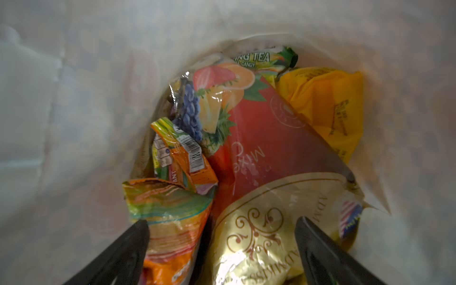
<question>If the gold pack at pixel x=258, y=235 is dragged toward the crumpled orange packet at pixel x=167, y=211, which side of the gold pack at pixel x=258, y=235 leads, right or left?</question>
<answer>Left</answer>
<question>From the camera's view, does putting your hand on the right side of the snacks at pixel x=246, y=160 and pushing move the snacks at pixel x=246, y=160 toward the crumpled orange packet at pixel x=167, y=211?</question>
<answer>Yes</answer>
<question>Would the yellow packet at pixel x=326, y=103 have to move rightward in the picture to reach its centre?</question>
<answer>No</answer>
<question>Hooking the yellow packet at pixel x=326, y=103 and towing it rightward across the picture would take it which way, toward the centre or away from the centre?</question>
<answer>Away from the centre</answer>
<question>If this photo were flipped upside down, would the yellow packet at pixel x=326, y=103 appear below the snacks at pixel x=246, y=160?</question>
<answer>Yes</answer>
